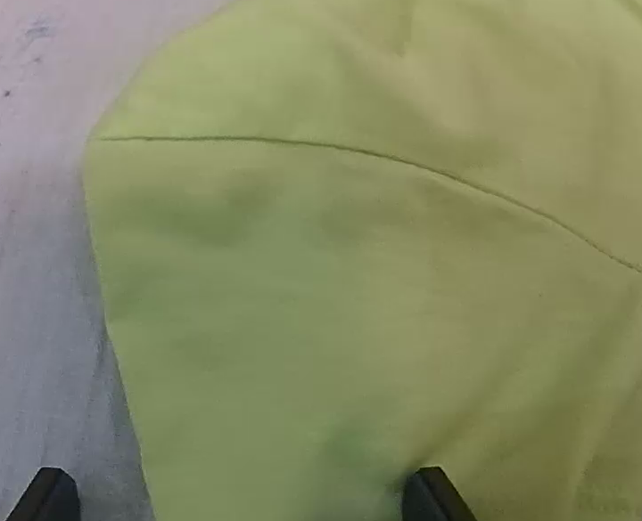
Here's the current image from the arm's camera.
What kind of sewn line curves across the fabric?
Seam
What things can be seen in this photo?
Yellow-green fabric, a pale surface and two black gripper tips
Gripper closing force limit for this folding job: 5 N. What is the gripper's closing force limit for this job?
5 N
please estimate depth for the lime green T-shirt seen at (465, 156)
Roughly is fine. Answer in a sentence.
I'd estimate 15 cm.
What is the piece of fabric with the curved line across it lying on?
A pale greyish surface
